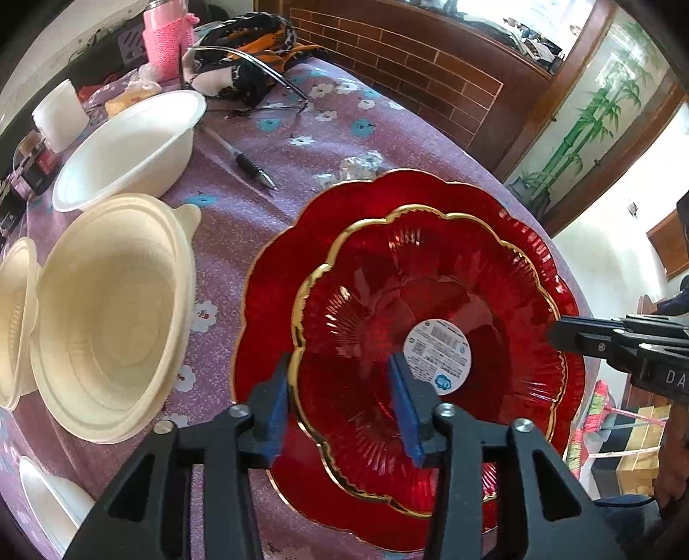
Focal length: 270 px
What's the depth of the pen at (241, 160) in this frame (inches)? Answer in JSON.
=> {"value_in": 7.3}
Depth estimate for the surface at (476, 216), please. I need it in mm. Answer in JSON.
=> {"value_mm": 148}
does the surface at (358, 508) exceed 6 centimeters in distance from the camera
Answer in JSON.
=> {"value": true}
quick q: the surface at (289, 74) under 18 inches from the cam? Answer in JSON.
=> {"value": true}
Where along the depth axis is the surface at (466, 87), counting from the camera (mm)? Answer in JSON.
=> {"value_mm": 534}
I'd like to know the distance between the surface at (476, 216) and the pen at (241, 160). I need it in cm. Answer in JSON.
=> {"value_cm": 18.0}
